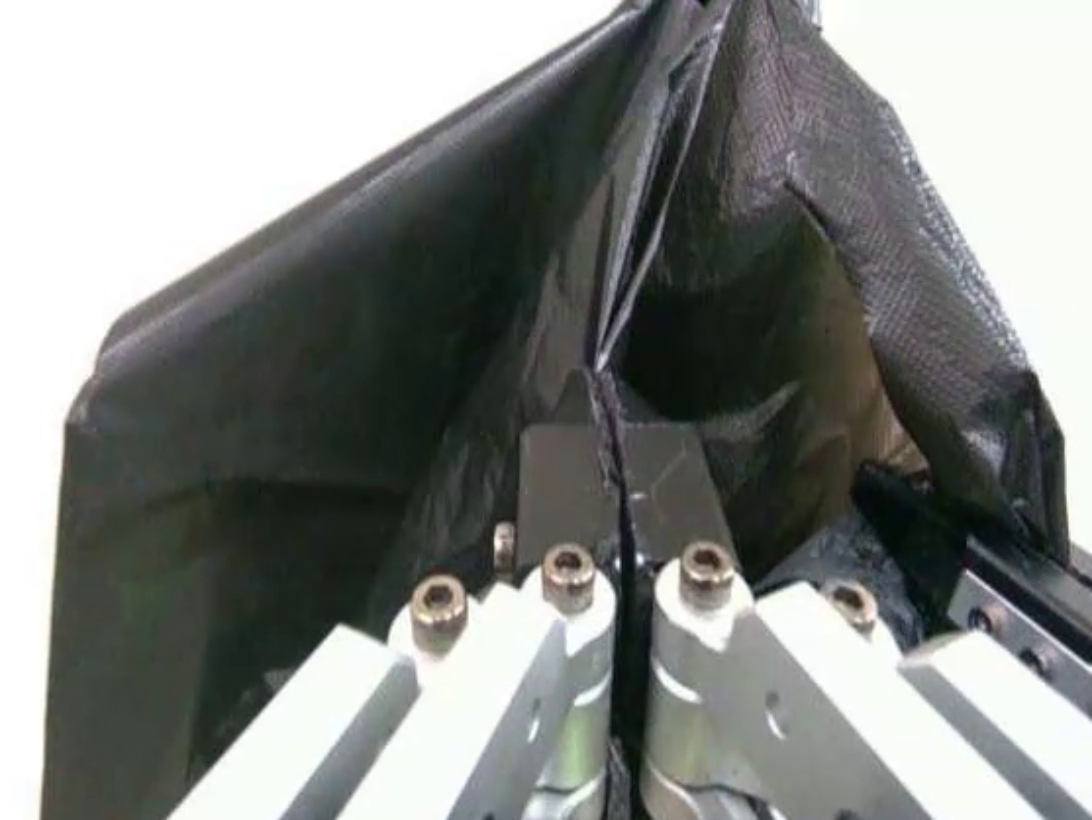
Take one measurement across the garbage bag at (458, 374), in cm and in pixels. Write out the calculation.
Real size ≈ 18.9 cm
Edges: (62, 506), (948, 213)
Apparent size = √((948 - 62)² + (506 - 213)²) = 933 px
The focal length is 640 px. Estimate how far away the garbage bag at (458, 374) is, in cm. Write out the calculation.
Distance from the camera = focal length · real size / apparent size = 640 · 18.9 / 933 = 13.0 cm
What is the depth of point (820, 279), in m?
0.125
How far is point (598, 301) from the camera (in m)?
0.133
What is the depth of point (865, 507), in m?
0.131
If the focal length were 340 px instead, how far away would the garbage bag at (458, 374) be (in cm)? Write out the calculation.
Distance from the camera = focal length · real size / apparent size = 340 · 18.9 / 933 = 6.9 cm
